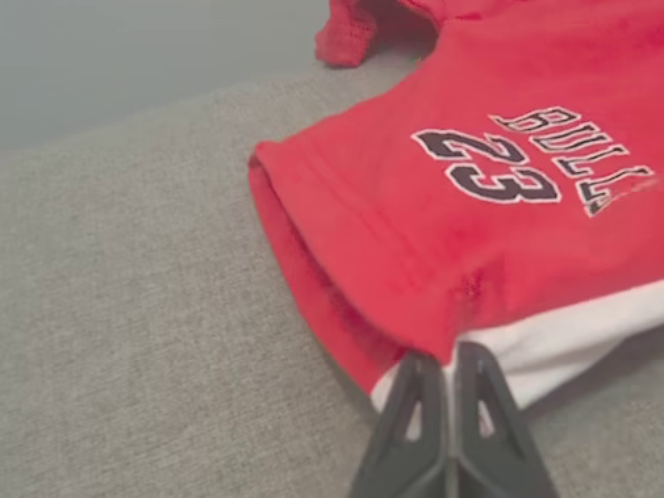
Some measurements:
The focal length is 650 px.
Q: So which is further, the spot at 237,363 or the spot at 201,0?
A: The spot at 201,0
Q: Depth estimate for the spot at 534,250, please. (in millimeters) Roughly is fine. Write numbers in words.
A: One hundred thirty-four millimetres
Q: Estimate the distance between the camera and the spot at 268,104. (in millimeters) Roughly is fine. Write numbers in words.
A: Two hundred seventy-four millimetres
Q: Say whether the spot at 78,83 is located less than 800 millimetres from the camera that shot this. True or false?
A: True
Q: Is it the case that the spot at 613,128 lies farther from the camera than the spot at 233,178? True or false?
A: False
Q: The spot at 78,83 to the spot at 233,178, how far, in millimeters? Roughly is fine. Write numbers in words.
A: Three hundred sixteen millimetres
